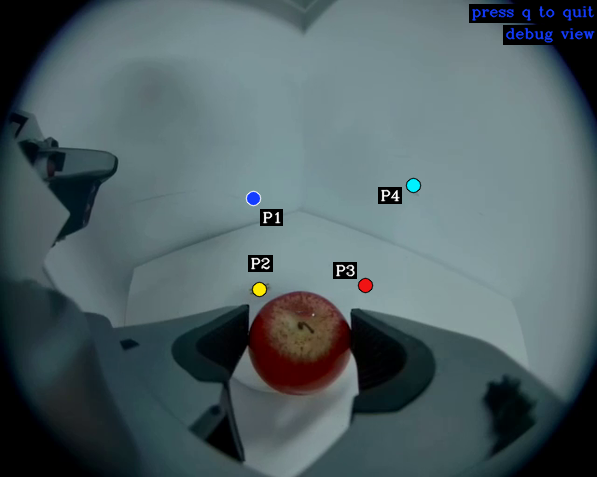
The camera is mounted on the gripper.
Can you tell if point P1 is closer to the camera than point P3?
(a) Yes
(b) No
(b)
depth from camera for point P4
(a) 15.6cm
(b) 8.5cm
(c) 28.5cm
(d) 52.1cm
(c)
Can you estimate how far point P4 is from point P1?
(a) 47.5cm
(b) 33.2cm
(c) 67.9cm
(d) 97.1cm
(a)
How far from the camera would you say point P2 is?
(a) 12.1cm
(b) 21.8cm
(b)
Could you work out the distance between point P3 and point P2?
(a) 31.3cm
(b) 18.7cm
(b)
